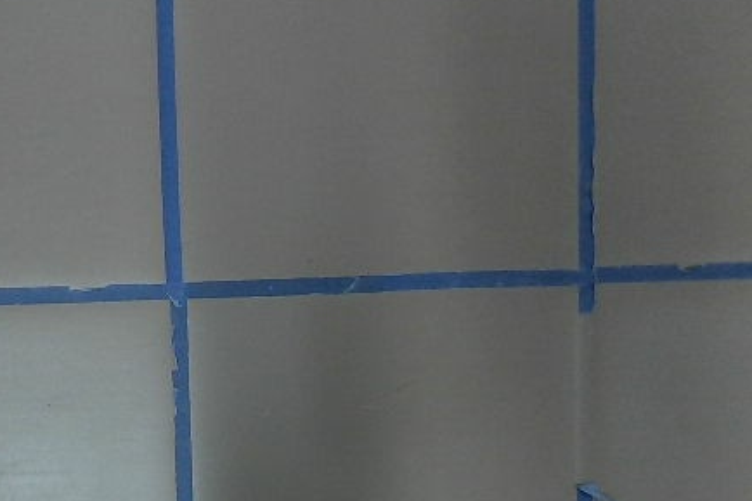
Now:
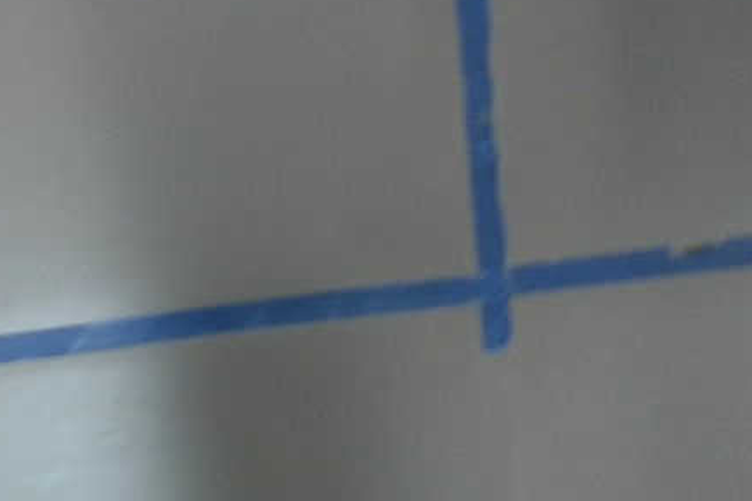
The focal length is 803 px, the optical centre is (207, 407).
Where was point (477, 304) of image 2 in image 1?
[577, 286]
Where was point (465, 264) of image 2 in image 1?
[572, 262]
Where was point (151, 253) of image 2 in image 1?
[400, 239]
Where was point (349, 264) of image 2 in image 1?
[510, 256]
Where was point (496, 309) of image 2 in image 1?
[587, 290]
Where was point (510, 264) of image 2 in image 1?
[596, 265]
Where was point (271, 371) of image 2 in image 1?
[460, 314]
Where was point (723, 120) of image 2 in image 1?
[707, 202]
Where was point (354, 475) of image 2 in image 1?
[501, 381]
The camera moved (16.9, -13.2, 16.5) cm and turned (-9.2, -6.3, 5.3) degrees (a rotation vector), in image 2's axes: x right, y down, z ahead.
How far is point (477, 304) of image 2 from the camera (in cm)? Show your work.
Same point in image 1: (577, 286)
Lens distortion: small
Without the rotation = (577, 286) rotated by (9.2, 6.3, -5.3) degrees = (689, 96)
Parallax in x = 689 − 477 = 212 px
Pixels from centre = 689 − 207 = 482 px
Depth = (focal length × move right − pixels from centre × move ahead) ÷ parallax = (803 × 16.9 − 482 × 16.5) ÷ 212 = (13570.7 − 7953) ÷ 212 = 5617.7 ÷ 212 = 26.5 cm
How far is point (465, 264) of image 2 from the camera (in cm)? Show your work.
Same point in image 1: (572, 262)
Lens distortion: small
Without the rotation = (572, 262) rotated by (9.2, 6.3, -5.3) degrees = (683, 68)
Parallax in x = 683 − 465 = 218 px
Pixels from centre = 683 − 207 = 476 px
Depth = (focal length × move right − pixels from centre × move ahead) ÷ parallax = (803 × 16.9 − 476 × 16.5) ÷ 218 = (13570.7 − 7854) ÷ 218 = 5716.7 ÷ 218 = 26.2 cm
